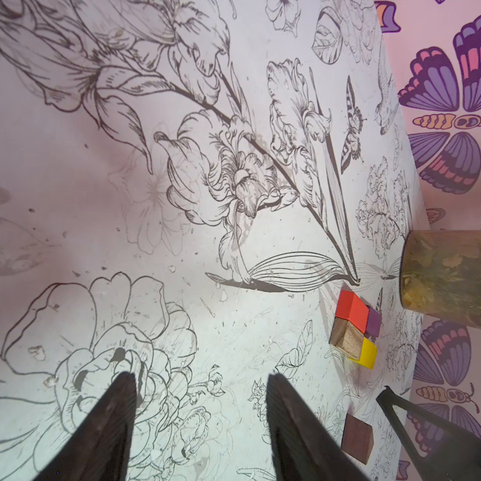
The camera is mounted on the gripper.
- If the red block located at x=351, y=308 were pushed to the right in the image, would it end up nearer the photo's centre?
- No
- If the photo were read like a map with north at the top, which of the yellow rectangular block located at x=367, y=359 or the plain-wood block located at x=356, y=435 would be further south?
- The plain-wood block
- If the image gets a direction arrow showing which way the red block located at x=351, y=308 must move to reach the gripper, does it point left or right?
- Left
